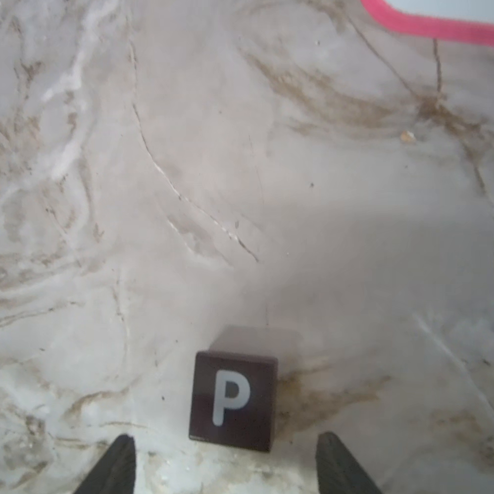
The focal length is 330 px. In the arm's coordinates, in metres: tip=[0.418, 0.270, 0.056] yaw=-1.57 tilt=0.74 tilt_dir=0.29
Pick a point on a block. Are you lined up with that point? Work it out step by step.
Block: pixel (235, 380)
Spot straight below the gripper: (244, 434)
Offset right in the picture ≈ -0.003 m
Offset up in the picture ≈ 0.017 m
Picture right, in the arm's axes = (cos(yaw), sin(yaw)) = (cos(-1.57), sin(-1.57)) = (0.001, -1.000)
Picture up, in the arm's axes = (-sin(yaw), cos(yaw)) = (1.000, 0.001)
Move = offset right × picture right + offset up × picture up = -0.003 × (0.001, -1.000) + 0.017 × (1.000, 0.001) = (0.017, 0.003) m
Target = tip + move = (0.418, 0.270) + (0.017, 0.003) = (0.435, 0.273) m
Length of the move = √(0.017² + 0.003²) = 0.017 m
Lined up (within 0.02 m)? 0.017 < 0.02, so yes
